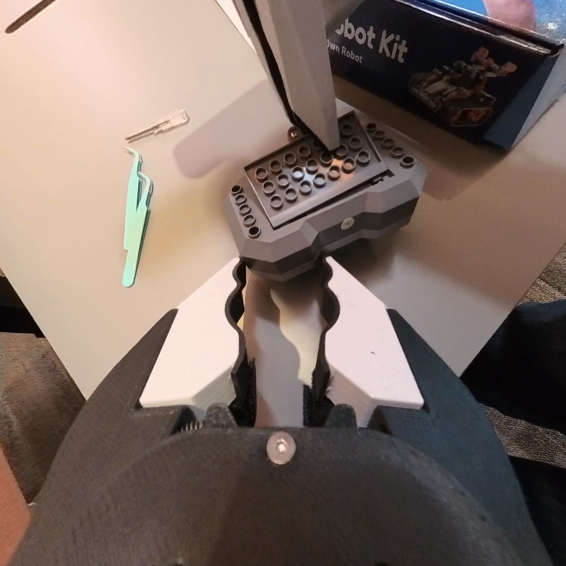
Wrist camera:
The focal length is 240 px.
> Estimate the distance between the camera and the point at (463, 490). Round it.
Around 0.05 m
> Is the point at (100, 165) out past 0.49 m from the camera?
No
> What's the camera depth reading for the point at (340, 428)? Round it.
Around 0.05 m
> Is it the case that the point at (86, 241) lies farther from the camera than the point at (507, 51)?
Yes
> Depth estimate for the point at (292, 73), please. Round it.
Around 0.09 m
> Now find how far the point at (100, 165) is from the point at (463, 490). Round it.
Around 0.30 m
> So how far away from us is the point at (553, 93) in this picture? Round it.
Around 0.15 m
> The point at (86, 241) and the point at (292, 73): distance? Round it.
Around 0.20 m
